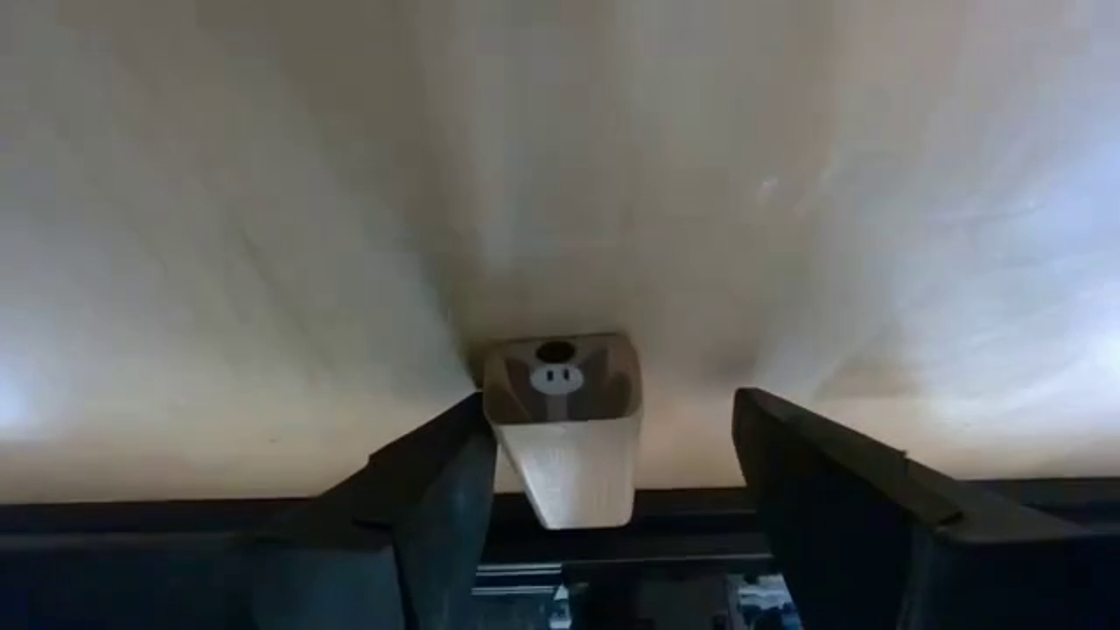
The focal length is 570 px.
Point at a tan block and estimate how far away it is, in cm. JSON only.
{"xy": [564, 429], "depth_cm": 9.3}
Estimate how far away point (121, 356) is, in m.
0.096
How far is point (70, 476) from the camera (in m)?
0.143
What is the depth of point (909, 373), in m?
0.114
